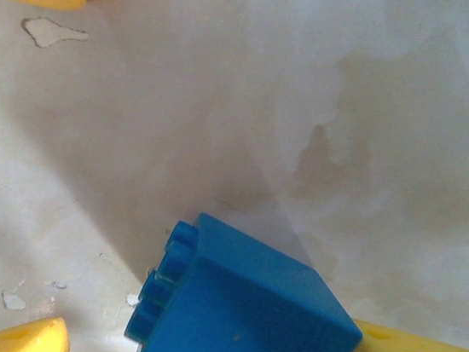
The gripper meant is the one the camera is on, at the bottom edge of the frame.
Question: Across and up/down, how far is the loose blue lego at (x=244, y=328) from where the TCP is pointing, in meters?
Answer: 0.009 to the right, 0.021 up

Question: camera to the loose blue lego at (x=244, y=328) distance pls
Use meters.
Answer: 0.068

